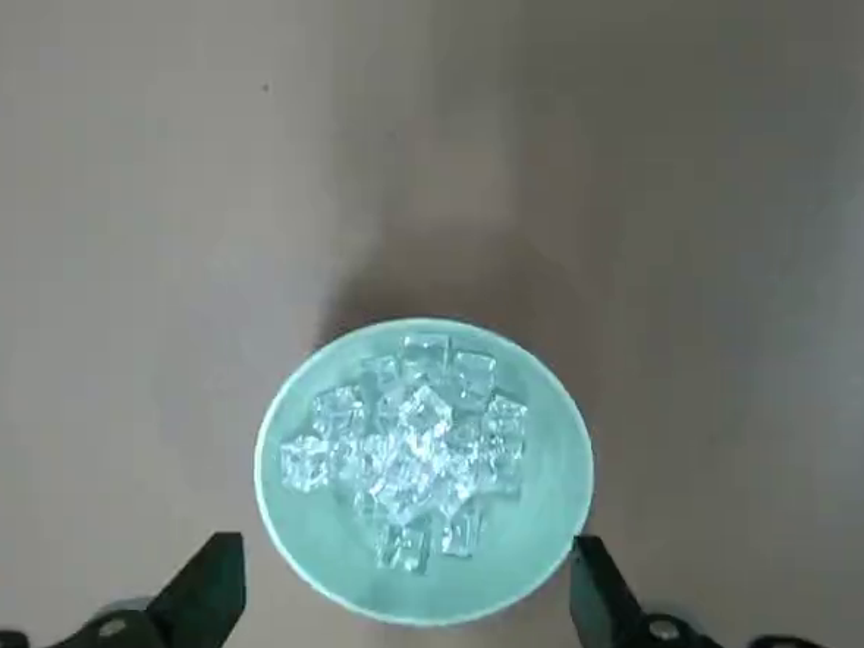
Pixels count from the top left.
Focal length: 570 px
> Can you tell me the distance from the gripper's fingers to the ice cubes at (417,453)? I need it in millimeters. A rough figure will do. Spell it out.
One hundred three millimetres
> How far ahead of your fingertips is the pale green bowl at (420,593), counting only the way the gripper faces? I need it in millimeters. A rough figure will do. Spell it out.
Ninety-nine millimetres
